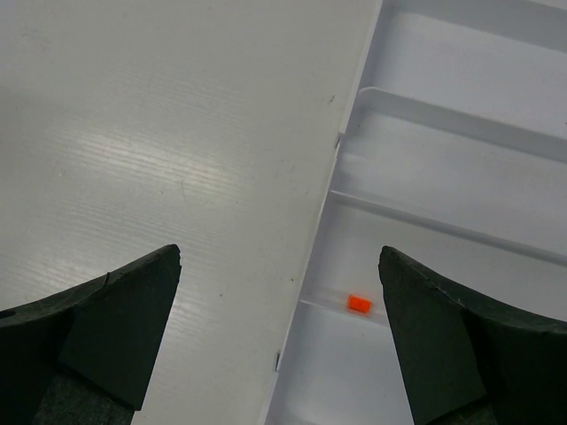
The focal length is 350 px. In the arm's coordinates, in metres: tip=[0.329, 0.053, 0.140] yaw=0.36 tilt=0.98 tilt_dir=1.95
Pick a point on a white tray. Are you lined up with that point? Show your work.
White tray: pixel (449, 173)
Where the gripper would land if lowered straight down: (291, 251)
Error right in the image ≈ 0.126 m
Error up in the image ≈ 0.063 m
Image right, in the arm's axes = (cos(yaw), sin(yaw)) = (cos(0.36), sin(0.36)) = (0.936, 0.352)
Image up, in the arm's axes = (-sin(yaw), cos(yaw)) = (-0.352, 0.936)
Move = error right × image right + error up × image up = 0.126 × (0.936, 0.352) + 0.063 × (-0.352, 0.936) = (0.096, 0.103) m
Goal = tip + move = (0.329, 0.053) + (0.096, 0.103) = (0.425, 0.156) m
Length of the move = √(0.096² + 0.103²) = 0.141 m
Lined up (within 0.02 m)? 0.141 ≥ 0.02, so no
